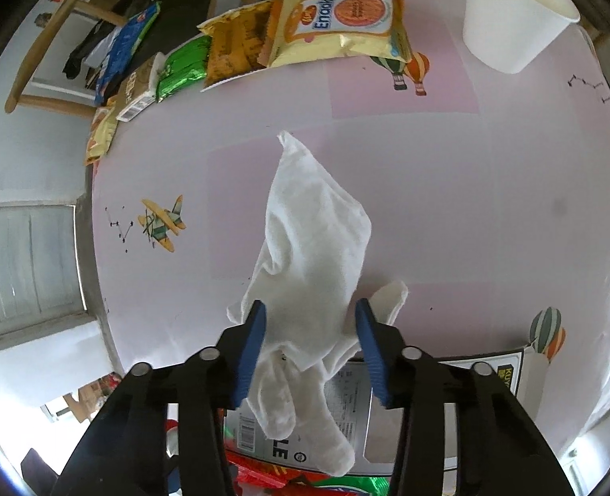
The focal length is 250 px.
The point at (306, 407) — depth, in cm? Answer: 11.6
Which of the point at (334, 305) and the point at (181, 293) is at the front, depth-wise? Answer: point at (334, 305)
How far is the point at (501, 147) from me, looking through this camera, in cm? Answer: 8.8
